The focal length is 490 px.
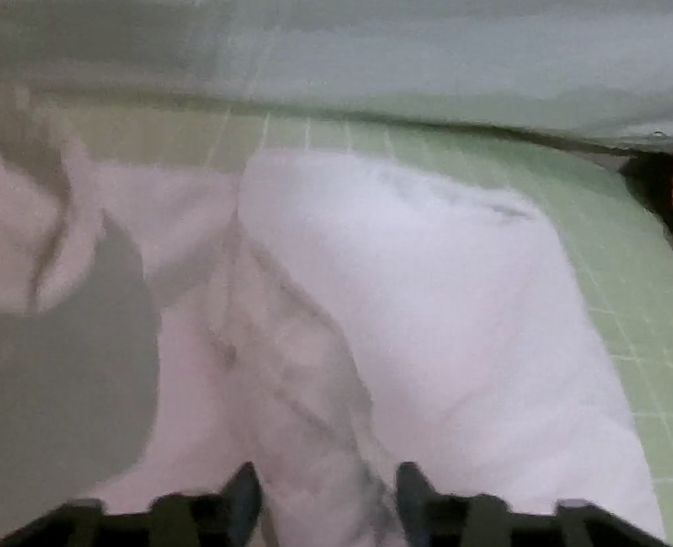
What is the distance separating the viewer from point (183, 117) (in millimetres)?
370

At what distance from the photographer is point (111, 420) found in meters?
0.160

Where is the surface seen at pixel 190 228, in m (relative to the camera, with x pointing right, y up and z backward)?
(-0.076, 0.025, -0.251)

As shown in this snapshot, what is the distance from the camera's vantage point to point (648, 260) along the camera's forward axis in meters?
0.355

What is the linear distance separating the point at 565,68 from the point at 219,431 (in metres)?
0.453

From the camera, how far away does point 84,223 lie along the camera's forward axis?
0.541 ft

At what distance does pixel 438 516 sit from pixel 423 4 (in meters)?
0.412

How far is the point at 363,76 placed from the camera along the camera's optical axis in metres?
0.432

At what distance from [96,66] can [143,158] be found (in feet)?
0.554

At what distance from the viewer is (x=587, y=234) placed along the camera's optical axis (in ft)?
1.173

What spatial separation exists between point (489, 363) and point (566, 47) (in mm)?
359

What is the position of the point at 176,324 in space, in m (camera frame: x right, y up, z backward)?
(-0.068, -0.020, -0.201)

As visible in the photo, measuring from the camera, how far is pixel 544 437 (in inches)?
7.28

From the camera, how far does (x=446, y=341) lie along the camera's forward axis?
0.217 meters

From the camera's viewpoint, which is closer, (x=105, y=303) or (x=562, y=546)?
(x=562, y=546)

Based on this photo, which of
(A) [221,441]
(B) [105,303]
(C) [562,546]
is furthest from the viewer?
(B) [105,303]

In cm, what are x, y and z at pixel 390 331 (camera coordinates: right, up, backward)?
(2.3, -2.5, -21.4)

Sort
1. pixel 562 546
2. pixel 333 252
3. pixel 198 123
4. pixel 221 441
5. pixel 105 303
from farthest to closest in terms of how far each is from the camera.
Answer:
pixel 198 123 > pixel 333 252 > pixel 105 303 > pixel 221 441 > pixel 562 546

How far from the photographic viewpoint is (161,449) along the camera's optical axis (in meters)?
0.157

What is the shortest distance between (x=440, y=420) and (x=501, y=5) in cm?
37.3

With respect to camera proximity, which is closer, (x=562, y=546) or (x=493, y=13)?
(x=562, y=546)

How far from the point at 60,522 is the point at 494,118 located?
1.623 feet
